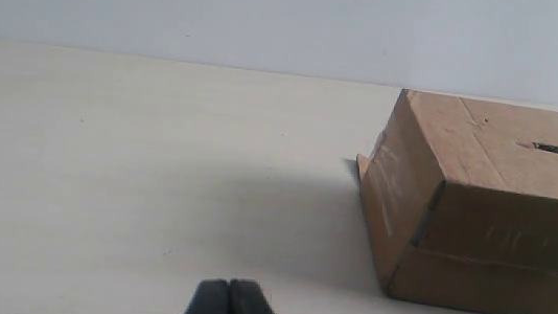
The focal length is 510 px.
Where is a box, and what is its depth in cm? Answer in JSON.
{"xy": [481, 205], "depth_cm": 31.5}
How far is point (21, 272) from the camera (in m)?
0.348
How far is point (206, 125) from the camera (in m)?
0.541
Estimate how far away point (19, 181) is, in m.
0.426
